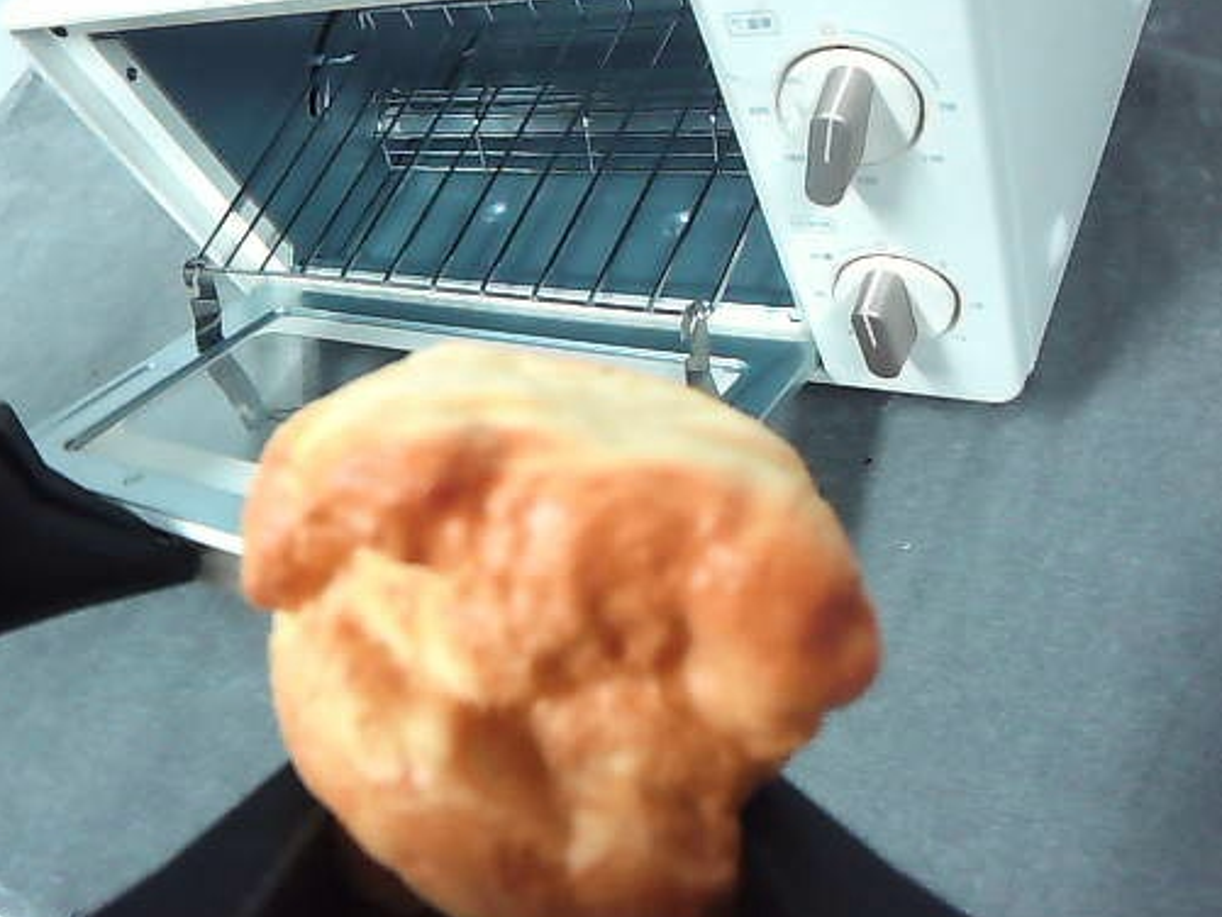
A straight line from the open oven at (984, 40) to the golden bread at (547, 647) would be 0.231 meters long.
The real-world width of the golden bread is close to 0.046 meters.
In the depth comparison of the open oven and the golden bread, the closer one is the golden bread.
